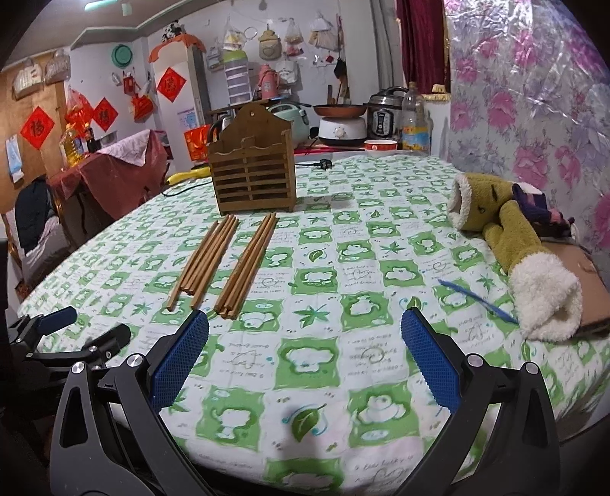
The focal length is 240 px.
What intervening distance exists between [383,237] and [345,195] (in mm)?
168

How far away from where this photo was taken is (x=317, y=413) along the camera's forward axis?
0.387 ft

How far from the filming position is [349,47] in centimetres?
166.5

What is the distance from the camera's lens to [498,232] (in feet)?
0.74

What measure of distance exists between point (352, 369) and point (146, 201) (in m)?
2.23

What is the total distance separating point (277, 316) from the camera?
0.20 metres

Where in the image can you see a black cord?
(316, 163)

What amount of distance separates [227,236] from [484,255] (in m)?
0.35

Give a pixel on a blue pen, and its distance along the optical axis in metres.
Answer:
(477, 298), 0.176 metres

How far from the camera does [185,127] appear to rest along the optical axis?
2.19 m

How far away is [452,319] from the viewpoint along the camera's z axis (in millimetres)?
166

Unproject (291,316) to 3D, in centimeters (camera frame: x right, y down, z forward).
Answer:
(-1.2, 6.2, 19.7)

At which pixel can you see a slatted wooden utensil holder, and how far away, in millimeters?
[254, 173], 382 millimeters

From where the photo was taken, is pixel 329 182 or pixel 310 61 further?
pixel 310 61

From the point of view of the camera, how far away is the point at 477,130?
49.1cm

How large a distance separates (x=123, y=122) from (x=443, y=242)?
10.927ft

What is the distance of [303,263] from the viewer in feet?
0.88

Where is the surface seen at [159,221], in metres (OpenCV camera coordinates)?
(-0.317, -0.049, 0.438)

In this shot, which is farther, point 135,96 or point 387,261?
point 135,96

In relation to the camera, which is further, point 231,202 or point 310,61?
point 310,61

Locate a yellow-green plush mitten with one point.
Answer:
(515, 244)
